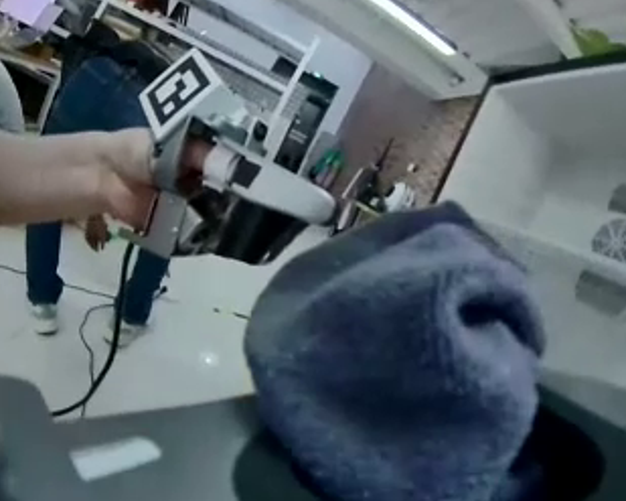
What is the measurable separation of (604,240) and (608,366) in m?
0.180

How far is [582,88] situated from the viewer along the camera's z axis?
220mm

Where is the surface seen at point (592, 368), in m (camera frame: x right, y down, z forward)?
(0.346, 0.176, 0.278)

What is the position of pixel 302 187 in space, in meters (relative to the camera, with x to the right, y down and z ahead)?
(-0.008, -0.045, 0.228)

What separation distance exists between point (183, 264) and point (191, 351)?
0.898 metres

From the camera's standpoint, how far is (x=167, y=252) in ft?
0.895

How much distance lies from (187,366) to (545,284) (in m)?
1.387

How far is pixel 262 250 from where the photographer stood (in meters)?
0.282

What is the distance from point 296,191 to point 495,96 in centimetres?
34.7

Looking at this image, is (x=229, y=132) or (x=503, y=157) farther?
(x=503, y=157)

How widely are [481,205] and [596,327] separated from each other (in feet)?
0.833

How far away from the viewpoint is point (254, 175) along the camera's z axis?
9.19 inches

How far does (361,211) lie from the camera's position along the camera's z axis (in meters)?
3.477

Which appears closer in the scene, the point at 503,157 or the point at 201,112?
the point at 201,112

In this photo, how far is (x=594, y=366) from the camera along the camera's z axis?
0.904 feet

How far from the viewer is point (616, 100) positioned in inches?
7.62

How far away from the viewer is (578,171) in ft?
1.160

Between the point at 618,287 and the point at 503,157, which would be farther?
the point at 503,157

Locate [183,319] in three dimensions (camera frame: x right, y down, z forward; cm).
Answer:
(-66.3, 34.3, 164.0)

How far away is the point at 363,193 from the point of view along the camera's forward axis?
3.799 m

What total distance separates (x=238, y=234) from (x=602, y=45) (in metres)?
0.591
